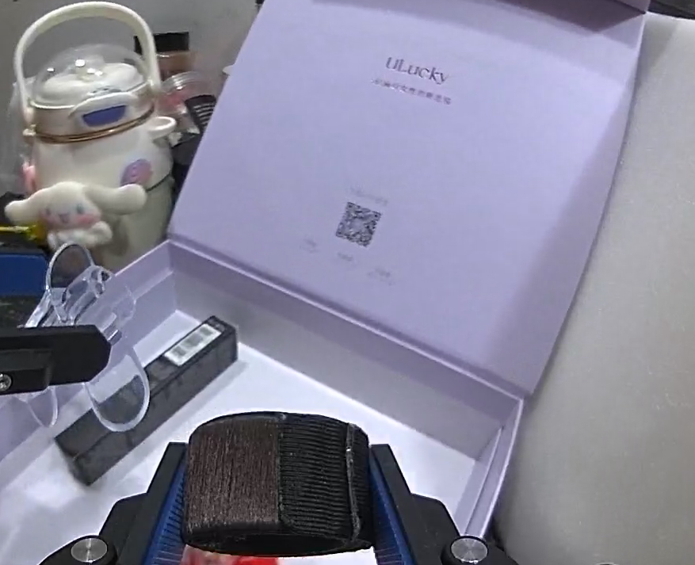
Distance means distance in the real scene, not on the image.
Input: Give me the direct distance from pixel (278, 288) to pixel (631, 162). Reply in plain English.
Output: Best guess: 192 mm.
Input: Give me the direct distance from pixel (139, 195) to pixel (47, 467). Reply in plain English.
Output: Best guess: 160 mm.
Input: Give me the direct distance from pixel (595, 154) to pixel (390, 559). Reply in plain English.
Output: Best guess: 210 mm.
Input: Which object has the greater depth, pixel (390, 559) or pixel (47, 467)? Reply in plain English.
Output: It would be pixel (47, 467).
Input: From the camera's viewpoint, is pixel (139, 195) closer in than pixel (371, 492)? (yes/no)
Output: No
Input: Tell me which of pixel (595, 154) and pixel (278, 288) is more distant from the lens. Reply in plain English.
Output: It's pixel (278, 288).
Input: How far from the camera would you say pixel (631, 162) is? Reply in plain English.
Output: Roughly 199 mm from the viewpoint.
